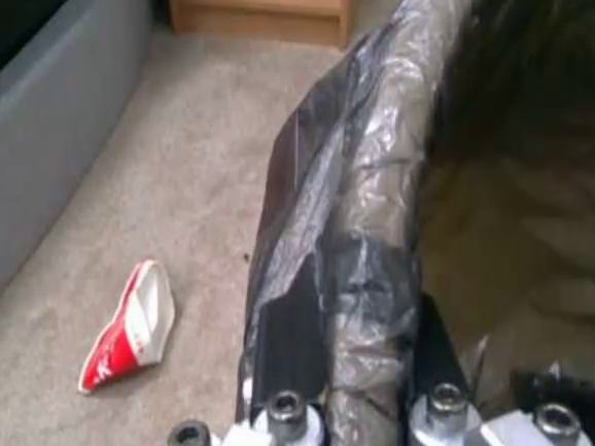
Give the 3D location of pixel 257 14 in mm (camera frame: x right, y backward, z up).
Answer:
(-87, -1138, 344)

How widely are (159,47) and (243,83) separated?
0.222 m

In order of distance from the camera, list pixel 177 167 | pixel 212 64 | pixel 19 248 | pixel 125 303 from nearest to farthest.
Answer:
pixel 125 303 < pixel 19 248 < pixel 177 167 < pixel 212 64

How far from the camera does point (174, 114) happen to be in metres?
0.971

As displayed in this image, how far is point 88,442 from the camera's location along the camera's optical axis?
57.5cm

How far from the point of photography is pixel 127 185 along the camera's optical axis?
0.848 m

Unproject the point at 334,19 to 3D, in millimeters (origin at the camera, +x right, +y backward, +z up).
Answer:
(78, -1097, 325)

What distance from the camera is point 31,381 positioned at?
2.024 feet

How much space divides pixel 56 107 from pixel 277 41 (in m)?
0.520

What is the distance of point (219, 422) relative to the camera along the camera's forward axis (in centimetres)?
57.7

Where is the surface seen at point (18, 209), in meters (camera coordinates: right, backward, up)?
(-0.392, -0.704, 0.014)

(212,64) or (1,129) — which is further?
(212,64)

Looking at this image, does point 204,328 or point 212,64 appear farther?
point 212,64

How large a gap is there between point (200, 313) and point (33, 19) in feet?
1.292

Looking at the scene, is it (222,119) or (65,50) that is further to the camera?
(222,119)

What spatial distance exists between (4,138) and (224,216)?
31.3cm

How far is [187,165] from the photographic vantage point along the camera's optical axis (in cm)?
88.3

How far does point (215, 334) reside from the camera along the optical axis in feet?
2.170

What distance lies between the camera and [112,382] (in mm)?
621

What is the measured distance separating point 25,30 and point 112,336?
35.7 cm

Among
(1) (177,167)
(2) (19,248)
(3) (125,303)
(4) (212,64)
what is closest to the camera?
(3) (125,303)

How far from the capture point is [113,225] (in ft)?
2.602

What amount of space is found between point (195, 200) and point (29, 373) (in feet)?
1.036
